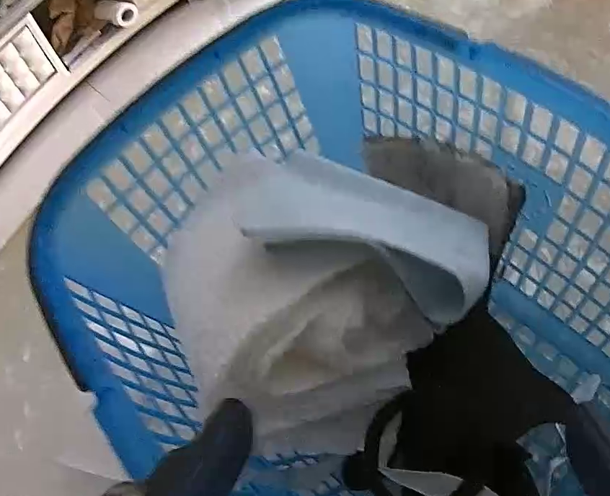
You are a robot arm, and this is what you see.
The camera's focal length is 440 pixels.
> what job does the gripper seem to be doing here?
It seems to be handling laundry, either loading it or taking it out.
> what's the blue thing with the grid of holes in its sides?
It's a plastic laundry basket.
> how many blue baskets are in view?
There is one blue basket.
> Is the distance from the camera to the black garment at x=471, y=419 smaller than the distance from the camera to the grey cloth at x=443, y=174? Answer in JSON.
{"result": true}
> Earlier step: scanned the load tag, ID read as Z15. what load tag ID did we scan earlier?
The load tag ID was Z15.
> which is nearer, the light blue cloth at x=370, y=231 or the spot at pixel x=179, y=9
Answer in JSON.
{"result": "light blue cloth at x=370, y=231"}
